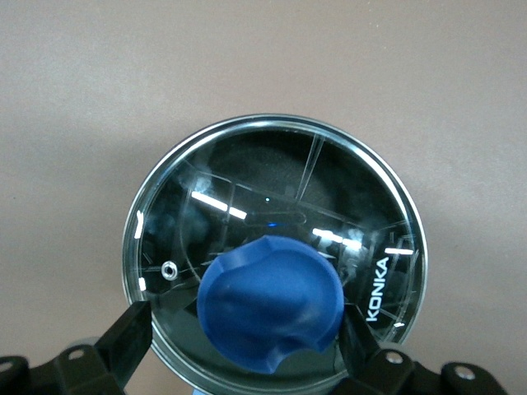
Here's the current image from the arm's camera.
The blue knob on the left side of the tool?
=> nope
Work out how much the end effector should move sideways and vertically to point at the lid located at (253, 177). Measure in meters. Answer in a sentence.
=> Move the gripper 0.002m to the right and 0.074m up.
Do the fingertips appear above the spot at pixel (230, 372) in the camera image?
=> Yep.
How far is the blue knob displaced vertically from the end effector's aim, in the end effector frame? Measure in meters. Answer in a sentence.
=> Nudge it 0.025m up.
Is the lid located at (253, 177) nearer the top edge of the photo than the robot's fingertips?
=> Yep.
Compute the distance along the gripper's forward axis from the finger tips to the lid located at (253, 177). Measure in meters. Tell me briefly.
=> Approx. 0.037m.
